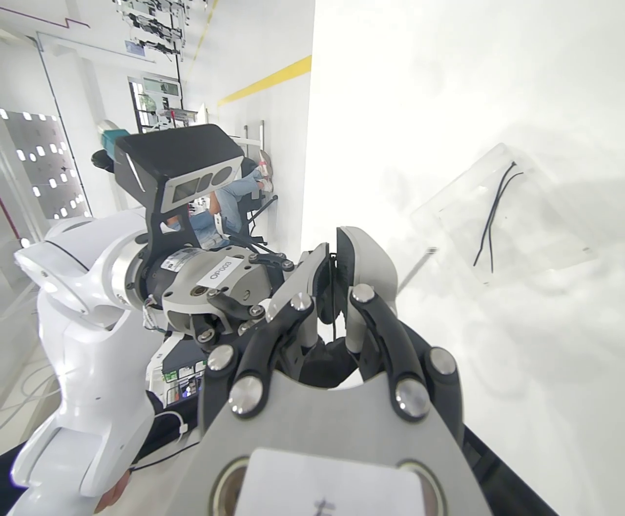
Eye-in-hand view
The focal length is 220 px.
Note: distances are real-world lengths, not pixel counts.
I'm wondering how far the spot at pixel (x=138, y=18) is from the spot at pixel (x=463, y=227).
The spot at pixel (x=463, y=227) and the spot at pixel (x=138, y=18) sit about 652.1cm from each other.
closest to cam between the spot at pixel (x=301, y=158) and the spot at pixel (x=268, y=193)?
The spot at pixel (x=301, y=158) and the spot at pixel (x=268, y=193) differ in depth, and the closer of them is the spot at pixel (x=301, y=158).
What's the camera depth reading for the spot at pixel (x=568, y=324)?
Judging by eye, the spot at pixel (x=568, y=324) is 16.3cm from the camera.
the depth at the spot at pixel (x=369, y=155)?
The estimated depth of the spot at pixel (x=369, y=155) from the camera is 30.7cm.
